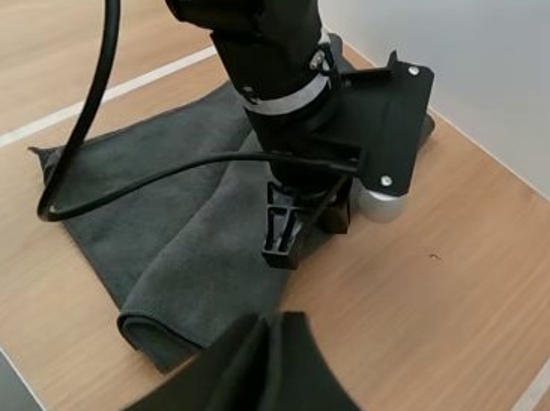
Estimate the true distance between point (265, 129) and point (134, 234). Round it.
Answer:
Roughly 6 in in a straight line.
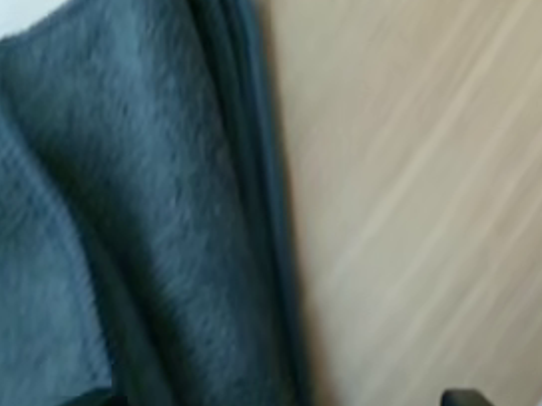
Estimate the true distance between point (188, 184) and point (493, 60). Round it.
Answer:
Roughly 3 in in a straight line.
